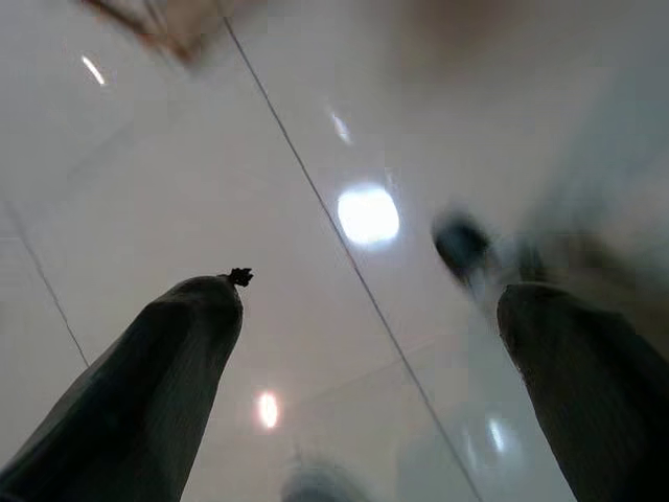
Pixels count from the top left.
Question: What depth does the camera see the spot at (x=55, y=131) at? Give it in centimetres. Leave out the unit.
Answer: 86.6

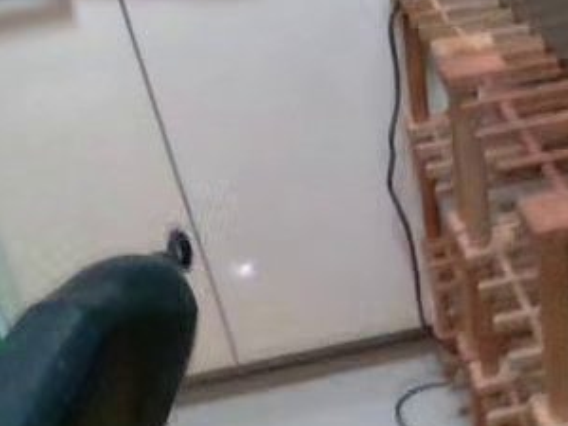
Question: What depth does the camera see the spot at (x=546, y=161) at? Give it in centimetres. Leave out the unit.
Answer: 47.0

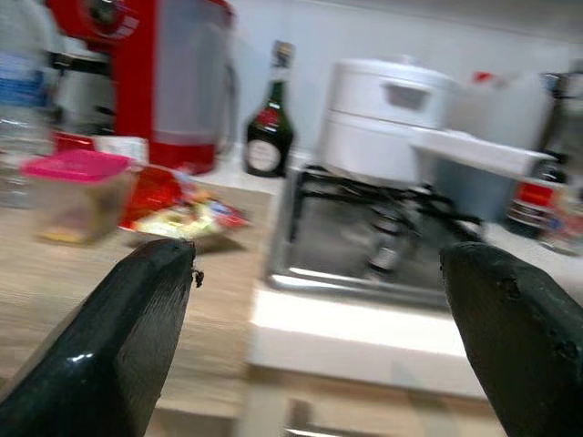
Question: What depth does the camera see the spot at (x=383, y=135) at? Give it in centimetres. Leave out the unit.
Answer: 52.3

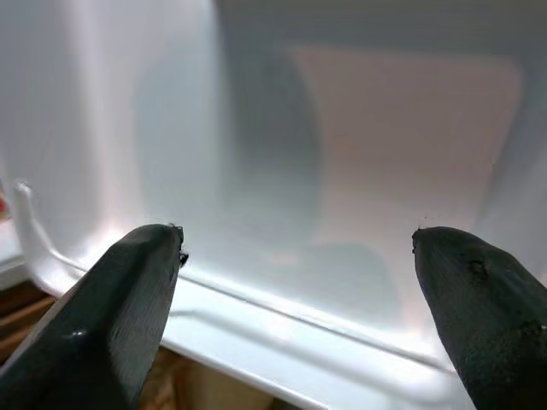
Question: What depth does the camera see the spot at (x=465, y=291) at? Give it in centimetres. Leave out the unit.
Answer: 7.4

